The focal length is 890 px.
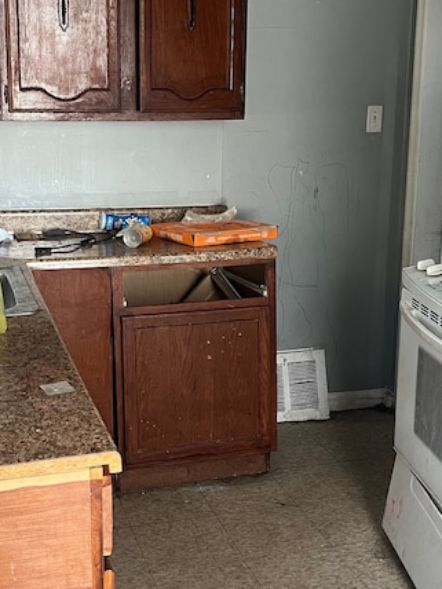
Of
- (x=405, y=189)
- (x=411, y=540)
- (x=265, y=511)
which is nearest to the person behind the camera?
(x=411, y=540)

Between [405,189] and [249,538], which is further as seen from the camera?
[405,189]

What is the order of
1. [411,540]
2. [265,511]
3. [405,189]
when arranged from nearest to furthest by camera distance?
[411,540]
[265,511]
[405,189]

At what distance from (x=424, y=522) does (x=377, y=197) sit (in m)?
1.72

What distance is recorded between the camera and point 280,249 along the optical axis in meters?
3.73

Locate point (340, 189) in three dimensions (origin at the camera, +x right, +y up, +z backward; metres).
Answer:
(0.50, 0.44, -3.76)

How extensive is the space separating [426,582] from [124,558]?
0.89m

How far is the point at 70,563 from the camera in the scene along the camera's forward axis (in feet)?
4.60

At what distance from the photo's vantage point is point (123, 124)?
135 inches

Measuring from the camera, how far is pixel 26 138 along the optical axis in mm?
3315

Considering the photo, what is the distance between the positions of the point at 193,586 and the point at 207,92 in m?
1.70

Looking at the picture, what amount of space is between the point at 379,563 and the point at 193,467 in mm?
777

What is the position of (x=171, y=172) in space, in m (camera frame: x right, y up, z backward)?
(-0.20, 0.48, -3.52)

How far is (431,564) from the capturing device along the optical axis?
240 cm

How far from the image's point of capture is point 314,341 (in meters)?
3.87

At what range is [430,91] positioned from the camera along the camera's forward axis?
11.9ft

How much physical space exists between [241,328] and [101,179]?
0.85 metres

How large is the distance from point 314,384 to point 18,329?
6.63 feet

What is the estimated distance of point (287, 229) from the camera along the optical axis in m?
3.72

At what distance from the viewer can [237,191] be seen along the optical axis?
11.8 feet

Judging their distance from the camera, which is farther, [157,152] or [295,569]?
[157,152]

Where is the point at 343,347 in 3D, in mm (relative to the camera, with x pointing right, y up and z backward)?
(534, -232, -3911)

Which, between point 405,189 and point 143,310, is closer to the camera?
point 143,310
